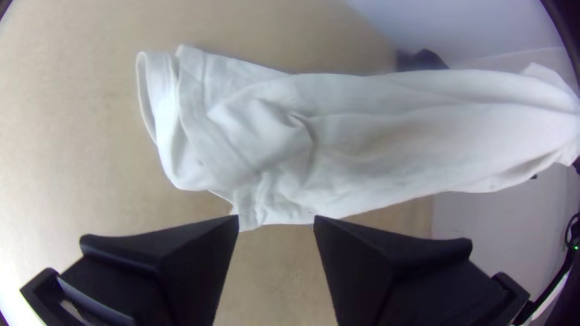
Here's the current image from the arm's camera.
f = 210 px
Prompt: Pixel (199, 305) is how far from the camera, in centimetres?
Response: 6.2 centimetres.

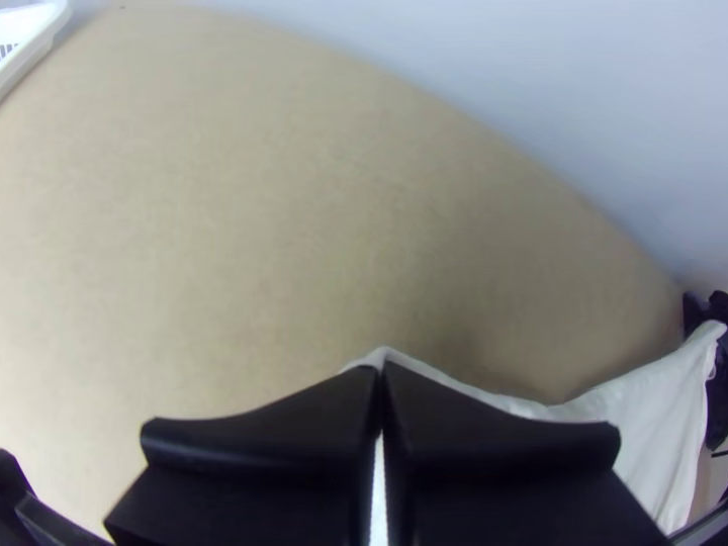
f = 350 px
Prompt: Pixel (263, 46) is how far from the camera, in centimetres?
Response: 24.6 centimetres.

